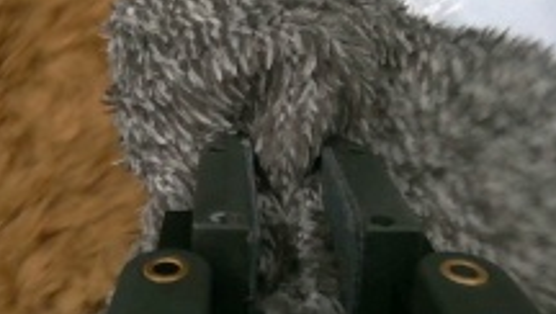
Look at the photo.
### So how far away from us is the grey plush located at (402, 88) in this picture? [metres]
Maybe 0.133 m.

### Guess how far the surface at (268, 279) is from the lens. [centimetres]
I'd estimate 9.2 cm.

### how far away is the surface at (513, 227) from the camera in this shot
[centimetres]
Depth: 11.0 cm.

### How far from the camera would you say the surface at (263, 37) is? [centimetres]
Close to 12.5 cm.

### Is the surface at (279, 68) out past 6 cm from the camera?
yes

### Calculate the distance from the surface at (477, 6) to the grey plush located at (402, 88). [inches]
Around 6.1 in, point to point.

